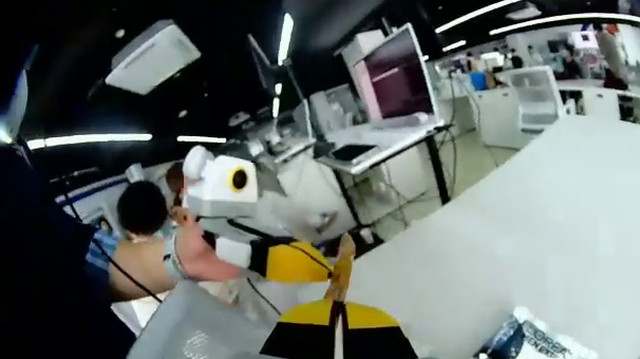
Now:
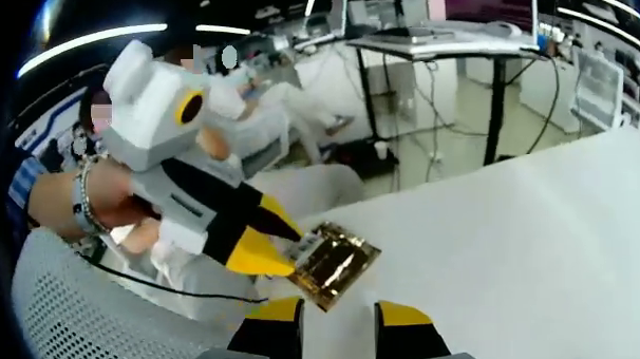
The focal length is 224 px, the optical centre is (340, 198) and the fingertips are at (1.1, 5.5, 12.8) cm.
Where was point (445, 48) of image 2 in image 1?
[374, 159]
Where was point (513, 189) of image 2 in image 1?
[447, 226]
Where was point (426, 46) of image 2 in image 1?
[361, 164]
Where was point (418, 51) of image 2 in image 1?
[357, 169]
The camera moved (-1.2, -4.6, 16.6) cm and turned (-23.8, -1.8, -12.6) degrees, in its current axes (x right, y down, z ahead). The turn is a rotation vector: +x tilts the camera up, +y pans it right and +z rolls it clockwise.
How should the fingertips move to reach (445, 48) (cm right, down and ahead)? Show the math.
Match in image 1: (374, 159)
Lens distortion: too large to triangulate
Depth ≈ 19.4 cm
Right of the camera ≈ 12.0 cm
Down from the camera ≈ -17.4 cm
From the fingertips = (right, down, depth) - fingertips = (12.0, -17.4, 19.4) - (1.1, 5.5, 12.8) = (10.9, -22.9, 6.6) cm
Would the fingertips close on that exact spot? no
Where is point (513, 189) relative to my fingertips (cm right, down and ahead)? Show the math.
Match in image 1: (447, 226)
Lens distortion: too large to triangulate
Depth ≈ 18.1 cm
Right of the camera ≈ 17.9 cm
Down from the camera ≈ -1.0 cm
From the fingertips = (right, down, depth) - fingertips = (17.9, -1.0, 18.1) - (1.1, 5.5, 12.8) = (16.8, -6.5, 5.3) cm
Would the fingertips close on that exact spot? no
